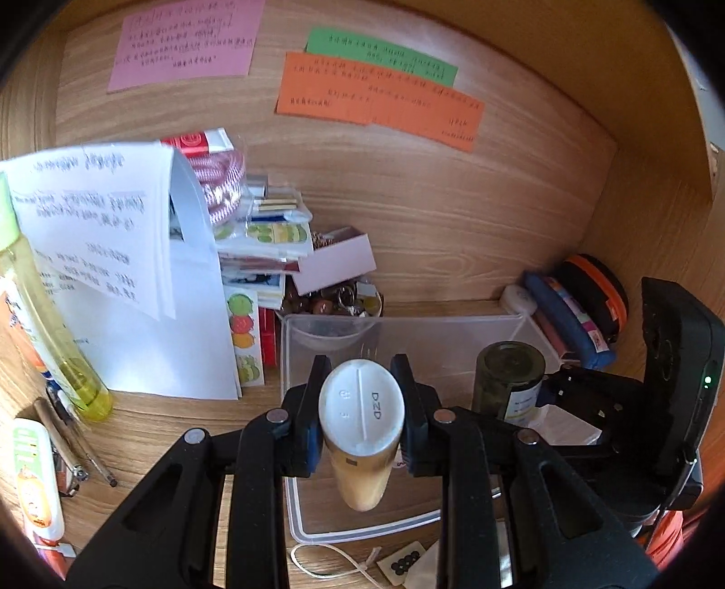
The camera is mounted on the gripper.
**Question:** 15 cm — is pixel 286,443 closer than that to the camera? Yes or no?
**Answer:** yes

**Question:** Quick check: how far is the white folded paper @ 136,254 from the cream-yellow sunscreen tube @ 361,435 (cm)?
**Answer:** About 9.9 cm.

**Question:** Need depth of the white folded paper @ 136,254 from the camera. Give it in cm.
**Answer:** Estimated at 7.7 cm.

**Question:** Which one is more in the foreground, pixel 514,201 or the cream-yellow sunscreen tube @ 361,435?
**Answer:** The nearer one is the cream-yellow sunscreen tube @ 361,435.

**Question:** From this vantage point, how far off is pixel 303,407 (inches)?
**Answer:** I'd say 3.2 in.

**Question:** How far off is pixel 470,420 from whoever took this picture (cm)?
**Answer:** Pixel 470,420 sits about 7.4 cm away.

